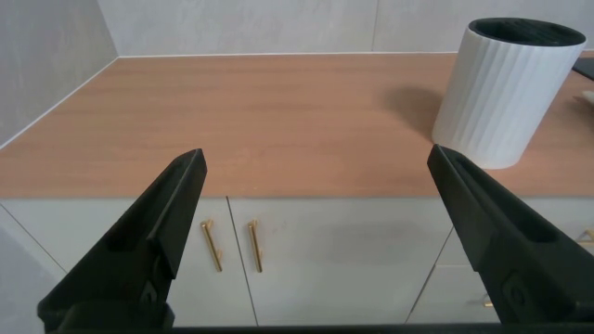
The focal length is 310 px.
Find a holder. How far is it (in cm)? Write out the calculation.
Location: (506, 88)
Edges: (456, 60), (548, 109)
Span in pixels = √((548 - 456)² + (109 - 60)²) = 104 px
True span ≈ 14.7 cm
Distance from the camera = focal length × true span / span in pixels = 310 × 14.7 / 104 = 43.8 cm
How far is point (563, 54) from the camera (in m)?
0.38
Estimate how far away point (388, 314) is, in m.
0.78
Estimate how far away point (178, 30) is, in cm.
88.6
